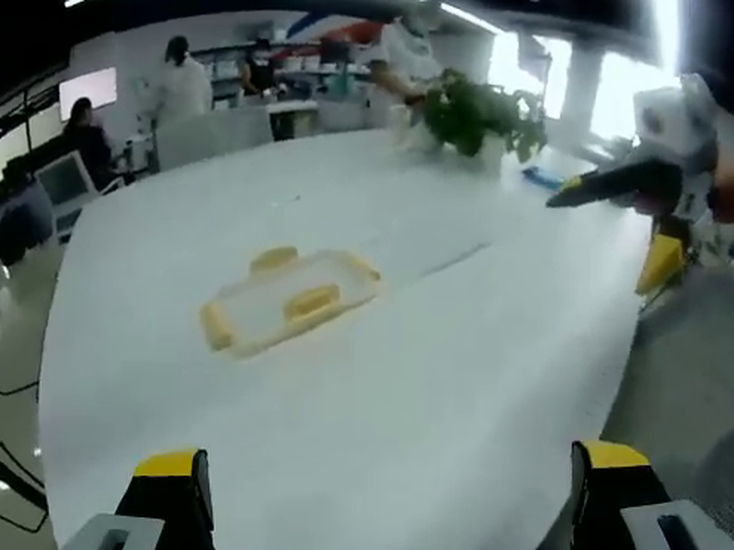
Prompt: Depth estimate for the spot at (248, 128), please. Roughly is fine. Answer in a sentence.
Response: In camera coordinates, the spot at (248, 128) has a depth of 102 centimetres.

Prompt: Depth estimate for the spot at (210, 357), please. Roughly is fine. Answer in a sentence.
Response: In camera coordinates, the spot at (210, 357) has a depth of 27 centimetres.

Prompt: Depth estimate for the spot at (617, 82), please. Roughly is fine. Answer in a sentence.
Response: In camera coordinates, the spot at (617, 82) has a depth of 290 centimetres.

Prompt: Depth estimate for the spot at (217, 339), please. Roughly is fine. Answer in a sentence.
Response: In camera coordinates, the spot at (217, 339) has a depth of 29 centimetres.

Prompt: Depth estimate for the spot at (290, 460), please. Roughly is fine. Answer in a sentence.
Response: In camera coordinates, the spot at (290, 460) has a depth of 20 centimetres.

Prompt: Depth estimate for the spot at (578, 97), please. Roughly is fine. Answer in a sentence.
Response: In camera coordinates, the spot at (578, 97) has a depth of 346 centimetres.

